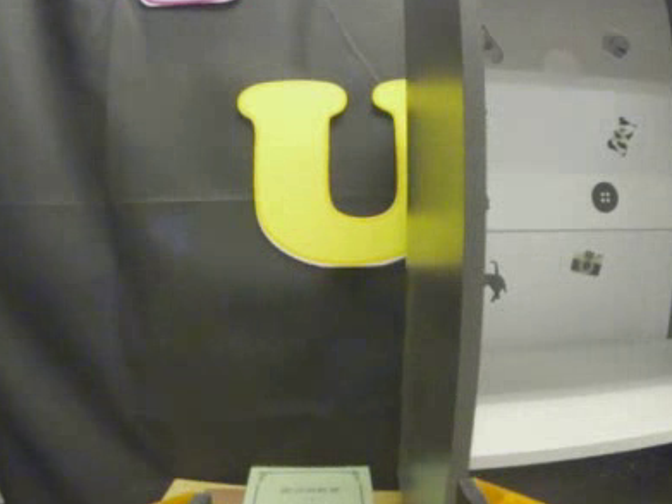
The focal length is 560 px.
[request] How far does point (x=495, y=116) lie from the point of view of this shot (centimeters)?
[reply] 66.0 centimeters
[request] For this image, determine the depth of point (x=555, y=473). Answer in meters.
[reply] 0.677 meters
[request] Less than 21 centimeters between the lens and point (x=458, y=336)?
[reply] no
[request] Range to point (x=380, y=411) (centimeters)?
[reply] 88.4 centimeters
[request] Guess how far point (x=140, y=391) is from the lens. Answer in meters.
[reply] 0.870 meters
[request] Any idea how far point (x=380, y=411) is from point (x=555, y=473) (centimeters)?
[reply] 31.8 centimeters
